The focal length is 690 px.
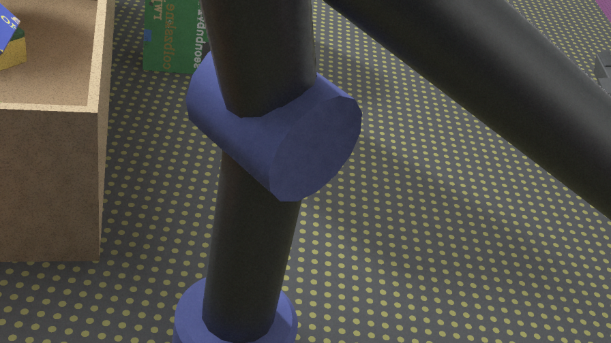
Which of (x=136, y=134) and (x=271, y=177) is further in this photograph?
(x=136, y=134)

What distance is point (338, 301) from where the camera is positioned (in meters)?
0.47

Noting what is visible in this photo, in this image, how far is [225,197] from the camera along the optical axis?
32.7cm

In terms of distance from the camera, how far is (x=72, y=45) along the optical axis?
654 mm

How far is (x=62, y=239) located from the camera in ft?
1.44

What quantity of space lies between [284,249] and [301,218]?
0.18 metres

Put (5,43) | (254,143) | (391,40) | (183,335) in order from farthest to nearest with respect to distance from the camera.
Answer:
(5,43) → (183,335) → (254,143) → (391,40)

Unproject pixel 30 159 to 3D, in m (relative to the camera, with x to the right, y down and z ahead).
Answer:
(-0.158, -0.007, 0.397)

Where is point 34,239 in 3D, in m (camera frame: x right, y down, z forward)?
(-0.171, 0.043, 0.436)

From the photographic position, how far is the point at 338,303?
18.36 inches

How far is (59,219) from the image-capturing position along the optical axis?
42.9cm

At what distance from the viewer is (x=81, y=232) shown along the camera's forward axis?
439 millimetres

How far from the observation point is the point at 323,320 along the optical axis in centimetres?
45.2

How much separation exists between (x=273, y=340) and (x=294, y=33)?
199 millimetres

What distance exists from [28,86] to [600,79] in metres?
0.48

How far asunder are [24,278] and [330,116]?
255mm

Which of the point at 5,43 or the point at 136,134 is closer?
the point at 5,43

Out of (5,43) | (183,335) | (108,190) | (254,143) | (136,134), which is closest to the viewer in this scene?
(254,143)

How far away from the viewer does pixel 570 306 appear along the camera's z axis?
1.651 feet

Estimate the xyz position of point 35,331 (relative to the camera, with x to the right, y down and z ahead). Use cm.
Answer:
(-16.0, 9.5, 40.8)

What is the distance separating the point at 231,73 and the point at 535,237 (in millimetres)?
372

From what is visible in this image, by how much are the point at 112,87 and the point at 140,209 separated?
16.3cm

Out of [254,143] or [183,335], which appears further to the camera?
[183,335]
